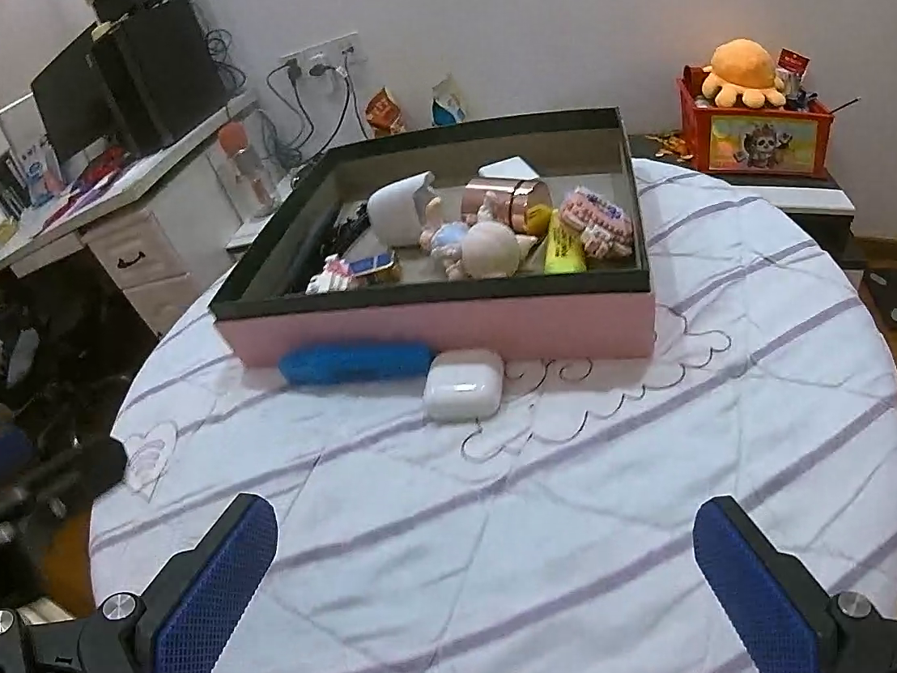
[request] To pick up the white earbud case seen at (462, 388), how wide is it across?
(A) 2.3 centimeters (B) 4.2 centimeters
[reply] B
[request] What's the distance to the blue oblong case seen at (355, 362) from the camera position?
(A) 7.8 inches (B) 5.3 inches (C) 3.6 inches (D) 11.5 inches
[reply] D
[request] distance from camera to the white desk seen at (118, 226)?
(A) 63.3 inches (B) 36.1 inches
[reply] B
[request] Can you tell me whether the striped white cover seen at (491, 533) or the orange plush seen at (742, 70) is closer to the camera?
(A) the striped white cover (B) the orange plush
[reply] A
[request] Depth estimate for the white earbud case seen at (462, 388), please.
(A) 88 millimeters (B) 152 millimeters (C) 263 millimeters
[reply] C
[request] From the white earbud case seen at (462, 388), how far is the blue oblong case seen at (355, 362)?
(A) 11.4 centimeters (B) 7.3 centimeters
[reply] B
